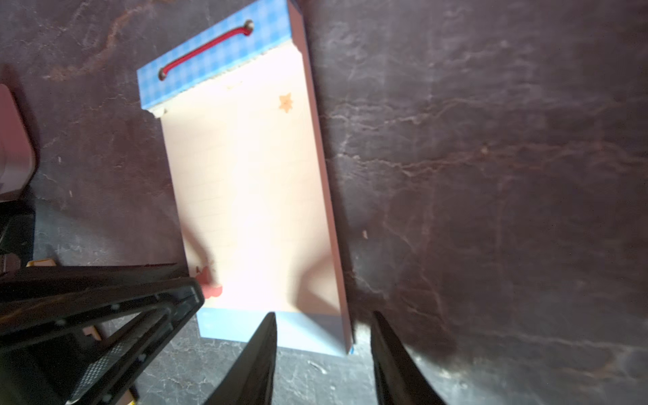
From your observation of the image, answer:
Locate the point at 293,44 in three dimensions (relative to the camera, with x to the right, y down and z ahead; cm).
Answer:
(-1.0, -5.6, 8.9)

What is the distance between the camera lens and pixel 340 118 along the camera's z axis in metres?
0.102

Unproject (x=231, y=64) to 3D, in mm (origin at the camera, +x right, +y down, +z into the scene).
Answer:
(-38, -53, 98)

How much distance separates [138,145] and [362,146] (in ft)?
0.502

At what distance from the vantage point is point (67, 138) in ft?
0.611

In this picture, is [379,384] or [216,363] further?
[216,363]

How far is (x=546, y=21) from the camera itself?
0.074 m

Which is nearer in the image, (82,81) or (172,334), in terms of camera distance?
(172,334)

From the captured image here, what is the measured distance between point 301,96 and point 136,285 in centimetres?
10.6

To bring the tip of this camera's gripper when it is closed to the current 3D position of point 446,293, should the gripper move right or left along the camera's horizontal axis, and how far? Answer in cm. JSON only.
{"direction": "right", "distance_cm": 5.0}

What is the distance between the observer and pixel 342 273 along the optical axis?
107mm

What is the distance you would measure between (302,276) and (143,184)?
130 mm

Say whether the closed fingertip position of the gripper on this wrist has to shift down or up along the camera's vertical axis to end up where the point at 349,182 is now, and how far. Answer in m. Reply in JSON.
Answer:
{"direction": "up", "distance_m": 0.057}

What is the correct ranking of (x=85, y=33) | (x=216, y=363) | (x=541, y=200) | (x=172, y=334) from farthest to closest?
(x=85, y=33) > (x=216, y=363) > (x=172, y=334) > (x=541, y=200)

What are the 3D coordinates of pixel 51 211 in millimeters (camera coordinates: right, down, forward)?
(-244, 11, 206)

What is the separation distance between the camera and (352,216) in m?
0.103

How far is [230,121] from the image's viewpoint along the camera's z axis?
0.361ft

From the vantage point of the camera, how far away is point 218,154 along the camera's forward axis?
0.377 ft

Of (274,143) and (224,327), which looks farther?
(224,327)

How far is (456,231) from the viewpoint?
8.8 cm

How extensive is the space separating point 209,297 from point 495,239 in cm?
14.0

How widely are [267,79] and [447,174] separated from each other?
3.32 inches

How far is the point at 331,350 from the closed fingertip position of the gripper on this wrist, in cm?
1.6

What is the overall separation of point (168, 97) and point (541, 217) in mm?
166

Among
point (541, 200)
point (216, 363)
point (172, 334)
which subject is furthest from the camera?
point (216, 363)

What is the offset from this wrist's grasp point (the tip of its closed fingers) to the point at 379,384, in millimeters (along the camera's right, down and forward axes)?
(22, 14, -11)

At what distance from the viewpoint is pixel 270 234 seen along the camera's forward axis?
0.108 metres
